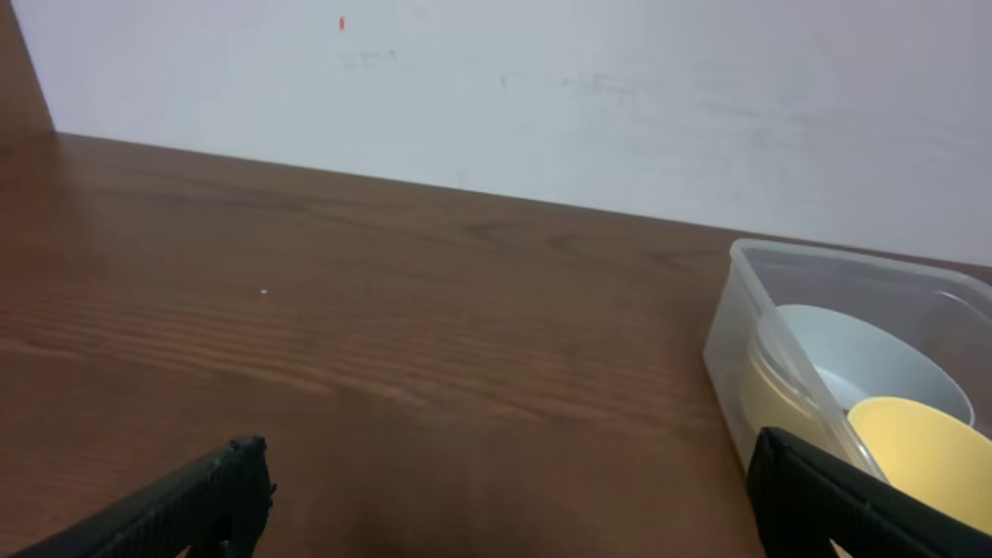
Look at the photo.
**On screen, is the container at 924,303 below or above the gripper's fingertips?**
above

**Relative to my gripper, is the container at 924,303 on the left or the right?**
right

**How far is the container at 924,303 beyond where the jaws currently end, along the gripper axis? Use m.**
about 0.259m

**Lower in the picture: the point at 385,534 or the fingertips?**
the point at 385,534

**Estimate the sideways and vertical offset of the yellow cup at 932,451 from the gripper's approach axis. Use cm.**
right by 20.7cm and down by 10.6cm

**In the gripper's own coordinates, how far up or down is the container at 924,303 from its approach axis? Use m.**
down by 0.108m

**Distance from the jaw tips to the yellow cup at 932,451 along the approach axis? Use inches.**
about 4.2in

